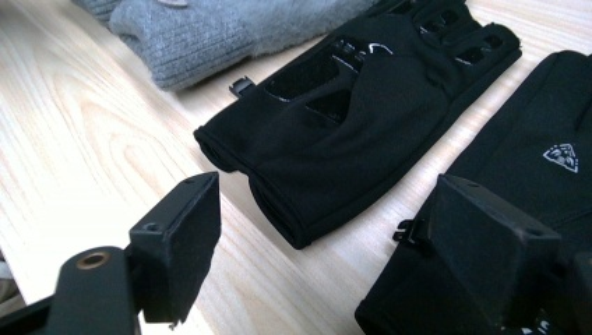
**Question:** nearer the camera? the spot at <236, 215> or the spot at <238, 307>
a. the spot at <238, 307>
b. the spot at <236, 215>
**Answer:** a. the spot at <238, 307>

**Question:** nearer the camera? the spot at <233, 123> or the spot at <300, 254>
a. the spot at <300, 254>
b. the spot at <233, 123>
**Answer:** a. the spot at <300, 254>

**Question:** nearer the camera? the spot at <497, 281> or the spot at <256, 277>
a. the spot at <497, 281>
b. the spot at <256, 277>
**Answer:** a. the spot at <497, 281>

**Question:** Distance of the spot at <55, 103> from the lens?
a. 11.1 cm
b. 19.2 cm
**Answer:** b. 19.2 cm

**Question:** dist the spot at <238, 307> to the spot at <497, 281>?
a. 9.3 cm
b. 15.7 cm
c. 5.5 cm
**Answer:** a. 9.3 cm

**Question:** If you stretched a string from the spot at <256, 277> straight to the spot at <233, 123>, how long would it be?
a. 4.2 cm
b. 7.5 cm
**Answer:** b. 7.5 cm

